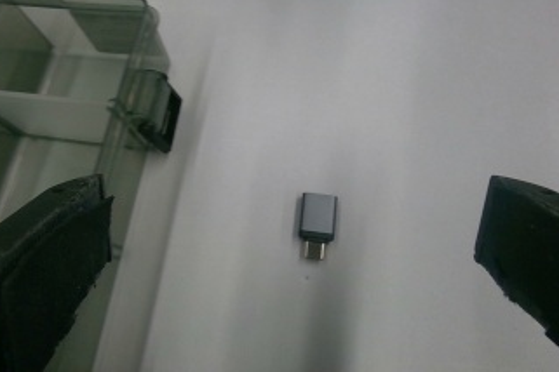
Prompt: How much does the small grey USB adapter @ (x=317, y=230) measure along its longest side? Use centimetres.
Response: Around 2.7 centimetres.

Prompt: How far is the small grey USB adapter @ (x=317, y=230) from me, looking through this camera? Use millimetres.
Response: Around 152 millimetres.

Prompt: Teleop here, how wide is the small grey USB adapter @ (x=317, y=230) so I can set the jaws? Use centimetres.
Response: Around 1.4 centimetres.

